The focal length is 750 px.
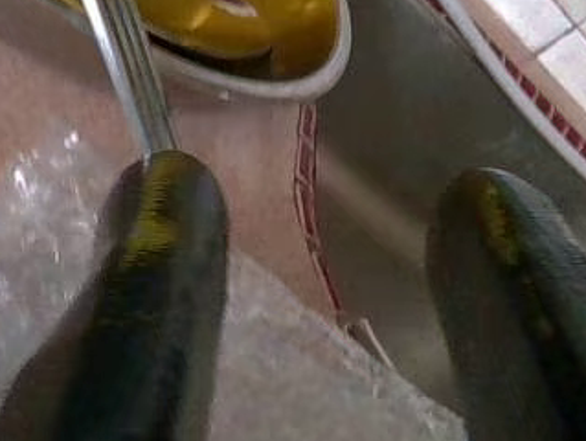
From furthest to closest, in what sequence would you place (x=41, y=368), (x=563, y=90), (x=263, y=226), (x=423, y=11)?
(x=563, y=90) → (x=423, y=11) → (x=263, y=226) → (x=41, y=368)

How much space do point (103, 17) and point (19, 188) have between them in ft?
0.108

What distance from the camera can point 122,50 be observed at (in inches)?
5.02

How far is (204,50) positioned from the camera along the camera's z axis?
188 mm

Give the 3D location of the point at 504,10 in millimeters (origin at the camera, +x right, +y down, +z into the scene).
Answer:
(155, -154, 538)

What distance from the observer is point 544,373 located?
0.066m

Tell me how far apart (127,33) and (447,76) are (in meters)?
0.376

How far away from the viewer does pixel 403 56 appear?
18.34 inches

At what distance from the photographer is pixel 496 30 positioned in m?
0.517

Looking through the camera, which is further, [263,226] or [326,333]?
[263,226]

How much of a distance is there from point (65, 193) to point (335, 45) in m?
0.102

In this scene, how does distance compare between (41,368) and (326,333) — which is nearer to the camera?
(41,368)

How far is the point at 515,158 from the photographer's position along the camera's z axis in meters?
0.522

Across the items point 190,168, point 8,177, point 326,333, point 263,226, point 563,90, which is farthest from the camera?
point 563,90

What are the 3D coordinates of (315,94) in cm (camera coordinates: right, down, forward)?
(0.6, -3.3, 19.1)

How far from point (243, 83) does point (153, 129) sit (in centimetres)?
5.2

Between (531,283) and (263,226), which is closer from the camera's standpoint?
(531,283)

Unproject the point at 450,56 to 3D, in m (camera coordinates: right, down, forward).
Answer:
(0.100, -0.104, 0.467)

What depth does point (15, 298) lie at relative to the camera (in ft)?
0.376

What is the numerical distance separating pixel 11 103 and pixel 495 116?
1.346 feet

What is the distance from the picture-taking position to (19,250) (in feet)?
0.393

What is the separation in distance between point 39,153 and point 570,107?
0.510 meters

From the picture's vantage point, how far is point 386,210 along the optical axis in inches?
21.77
